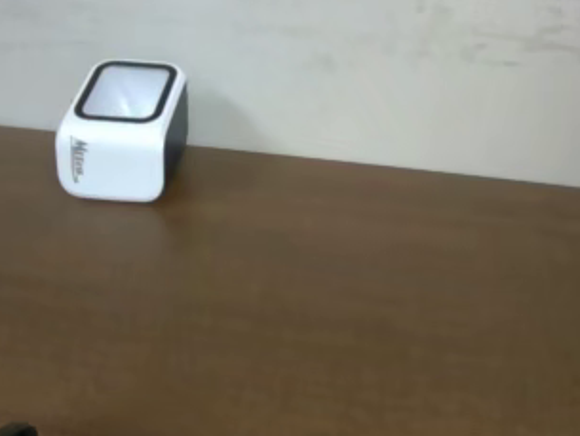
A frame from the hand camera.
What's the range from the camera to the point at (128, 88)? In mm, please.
The depth is 563 mm.

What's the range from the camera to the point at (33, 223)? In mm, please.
The depth is 507 mm.

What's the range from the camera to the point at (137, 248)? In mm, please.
The depth is 479 mm.

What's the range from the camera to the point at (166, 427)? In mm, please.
The depth is 323 mm.

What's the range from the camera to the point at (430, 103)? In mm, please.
The depth is 596 mm.

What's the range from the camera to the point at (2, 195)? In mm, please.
The depth is 549 mm.

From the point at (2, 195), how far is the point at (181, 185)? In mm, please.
Looks like 149 mm.

